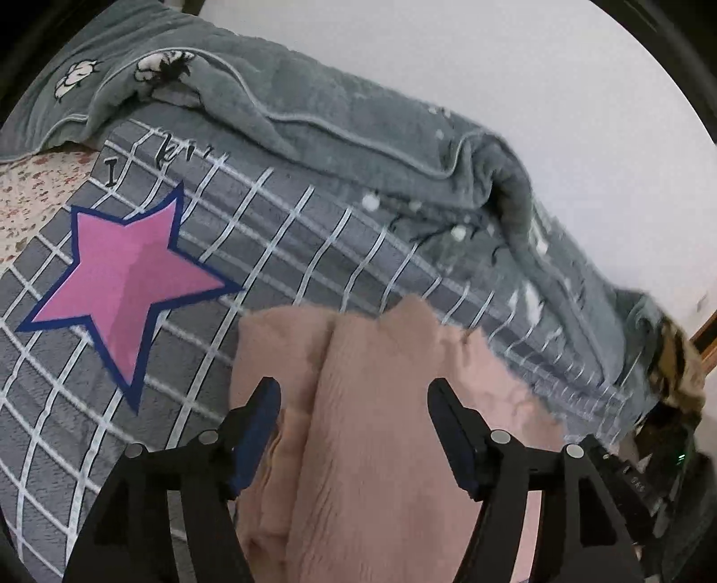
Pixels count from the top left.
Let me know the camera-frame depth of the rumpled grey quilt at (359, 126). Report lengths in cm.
25.5cm
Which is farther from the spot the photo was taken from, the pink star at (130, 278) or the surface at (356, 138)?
The surface at (356, 138)
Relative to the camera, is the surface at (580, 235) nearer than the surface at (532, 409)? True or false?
False
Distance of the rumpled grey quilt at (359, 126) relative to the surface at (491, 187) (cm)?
18.0cm
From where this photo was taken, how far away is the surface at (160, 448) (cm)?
11.0cm
